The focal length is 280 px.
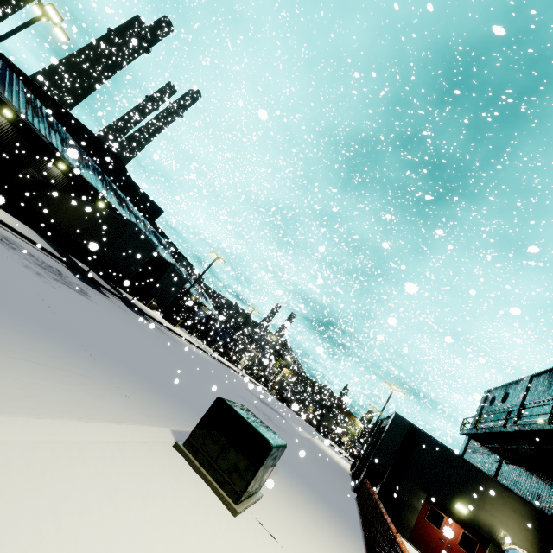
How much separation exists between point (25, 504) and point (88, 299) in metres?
12.7

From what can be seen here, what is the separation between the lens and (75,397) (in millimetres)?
4570

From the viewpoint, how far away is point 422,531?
46.2ft

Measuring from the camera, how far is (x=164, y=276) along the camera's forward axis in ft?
70.5

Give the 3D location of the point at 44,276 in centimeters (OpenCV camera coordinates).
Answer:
(-907, -2, 1081)

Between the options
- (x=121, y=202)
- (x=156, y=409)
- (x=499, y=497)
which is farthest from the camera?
(x=121, y=202)

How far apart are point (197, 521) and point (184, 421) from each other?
165 inches

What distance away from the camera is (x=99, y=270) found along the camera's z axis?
109ft

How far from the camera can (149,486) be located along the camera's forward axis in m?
3.36

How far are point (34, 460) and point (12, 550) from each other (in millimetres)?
882

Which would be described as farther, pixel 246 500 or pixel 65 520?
pixel 246 500

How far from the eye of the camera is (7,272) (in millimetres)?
7930

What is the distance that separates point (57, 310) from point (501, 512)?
70.3 ft

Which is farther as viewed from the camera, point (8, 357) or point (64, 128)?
point (64, 128)

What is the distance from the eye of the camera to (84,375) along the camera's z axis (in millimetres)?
5496

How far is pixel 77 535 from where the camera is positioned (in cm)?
218

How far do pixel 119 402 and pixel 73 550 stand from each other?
3878 mm

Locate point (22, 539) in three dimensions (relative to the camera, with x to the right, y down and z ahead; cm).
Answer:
(-174, 180, 189)

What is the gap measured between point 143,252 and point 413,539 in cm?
2242

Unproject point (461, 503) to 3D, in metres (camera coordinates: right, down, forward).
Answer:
(9.55, 11.69, 14.25)

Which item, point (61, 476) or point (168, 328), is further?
point (168, 328)

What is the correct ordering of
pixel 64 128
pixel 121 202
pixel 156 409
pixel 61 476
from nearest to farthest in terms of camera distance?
pixel 61 476 → pixel 156 409 → pixel 64 128 → pixel 121 202

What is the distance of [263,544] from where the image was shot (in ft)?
13.0
